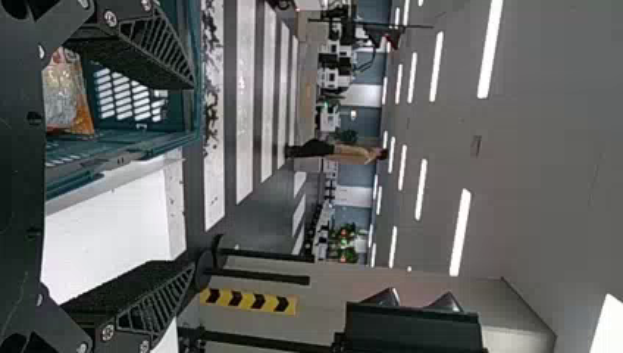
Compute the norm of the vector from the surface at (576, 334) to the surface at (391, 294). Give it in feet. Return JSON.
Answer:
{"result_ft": 4.3}
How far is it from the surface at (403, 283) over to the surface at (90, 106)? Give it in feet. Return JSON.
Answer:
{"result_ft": 9.7}
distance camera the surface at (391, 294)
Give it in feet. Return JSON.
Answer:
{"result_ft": 6.3}
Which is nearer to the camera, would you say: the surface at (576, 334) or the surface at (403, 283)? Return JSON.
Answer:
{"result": "surface at (576, 334)"}
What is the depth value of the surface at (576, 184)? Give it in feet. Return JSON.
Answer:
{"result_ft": 7.2}
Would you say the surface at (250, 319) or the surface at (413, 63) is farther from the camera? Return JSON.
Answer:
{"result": "surface at (413, 63)"}
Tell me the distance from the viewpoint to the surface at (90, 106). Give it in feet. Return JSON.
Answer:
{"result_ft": 1.4}
